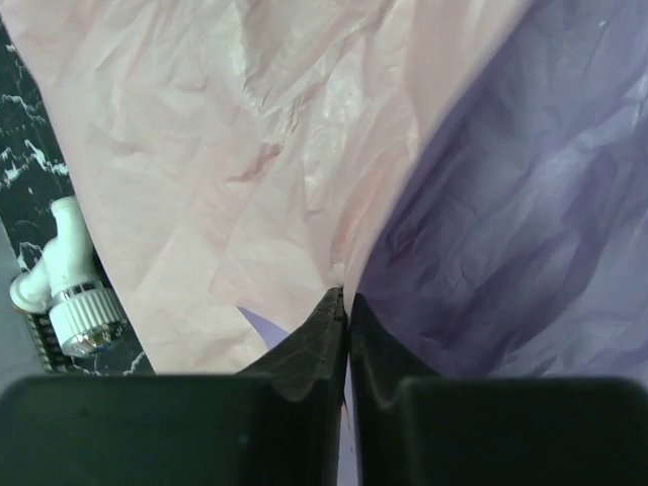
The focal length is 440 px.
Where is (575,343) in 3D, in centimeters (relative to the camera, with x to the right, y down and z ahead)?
(8.1, 3.2, 13.5)

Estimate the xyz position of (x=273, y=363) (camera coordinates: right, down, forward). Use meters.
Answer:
(-0.010, 0.023, 0.085)

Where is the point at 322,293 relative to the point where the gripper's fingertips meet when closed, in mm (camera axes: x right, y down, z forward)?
(-8, 1, 23)

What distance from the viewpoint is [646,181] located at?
0.120m

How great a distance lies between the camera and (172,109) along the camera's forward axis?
17.6 centimetres

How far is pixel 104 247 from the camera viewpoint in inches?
8.54

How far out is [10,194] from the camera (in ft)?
1.029

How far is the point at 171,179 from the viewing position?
0.627 feet

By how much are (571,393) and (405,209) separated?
122 millimetres

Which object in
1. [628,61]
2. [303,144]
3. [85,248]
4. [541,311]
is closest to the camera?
[628,61]

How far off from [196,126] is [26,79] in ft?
0.529

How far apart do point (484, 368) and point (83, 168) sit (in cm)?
18.9

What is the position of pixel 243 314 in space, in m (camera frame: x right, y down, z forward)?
(-0.036, 0.033, 0.203)

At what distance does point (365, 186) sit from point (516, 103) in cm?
5.6

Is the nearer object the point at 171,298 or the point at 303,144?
the point at 303,144

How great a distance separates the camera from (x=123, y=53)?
0.178 m

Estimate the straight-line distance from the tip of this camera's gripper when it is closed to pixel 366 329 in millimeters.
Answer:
45

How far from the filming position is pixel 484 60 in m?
0.129

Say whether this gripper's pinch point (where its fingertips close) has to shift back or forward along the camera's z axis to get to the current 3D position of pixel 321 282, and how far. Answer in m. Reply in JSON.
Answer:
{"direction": "forward", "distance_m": 0.022}

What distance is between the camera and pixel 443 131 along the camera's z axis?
0.458 feet

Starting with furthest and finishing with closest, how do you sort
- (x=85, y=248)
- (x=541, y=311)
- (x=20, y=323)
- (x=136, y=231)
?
(x=20, y=323)
(x=85, y=248)
(x=136, y=231)
(x=541, y=311)

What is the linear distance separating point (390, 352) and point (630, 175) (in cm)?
9.2

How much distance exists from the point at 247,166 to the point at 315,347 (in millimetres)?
101

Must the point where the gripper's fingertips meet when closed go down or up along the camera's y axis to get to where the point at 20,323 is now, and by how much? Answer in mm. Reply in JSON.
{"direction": "down", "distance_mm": 40}

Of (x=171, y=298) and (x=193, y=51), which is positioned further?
(x=171, y=298)

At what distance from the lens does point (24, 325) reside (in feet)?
1.100

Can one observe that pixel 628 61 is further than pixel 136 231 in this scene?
No
